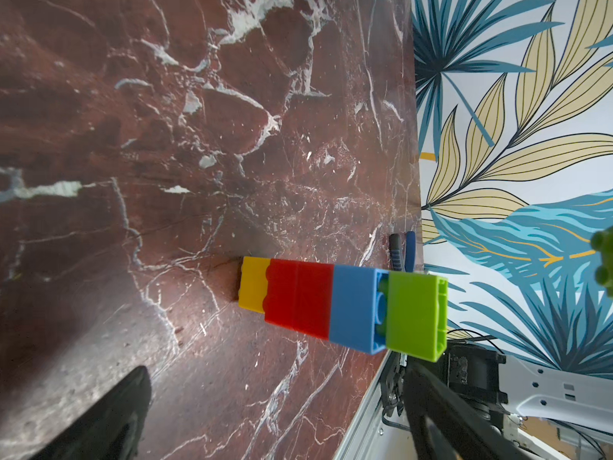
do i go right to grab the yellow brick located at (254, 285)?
No.

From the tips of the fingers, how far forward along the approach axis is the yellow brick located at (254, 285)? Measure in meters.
~0.069 meters.

